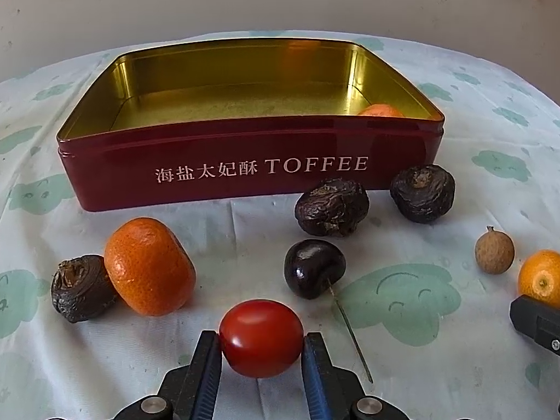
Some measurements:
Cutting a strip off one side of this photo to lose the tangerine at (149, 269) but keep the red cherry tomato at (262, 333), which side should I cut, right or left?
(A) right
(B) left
B
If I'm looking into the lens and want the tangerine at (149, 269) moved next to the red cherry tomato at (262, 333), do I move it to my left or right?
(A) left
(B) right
A
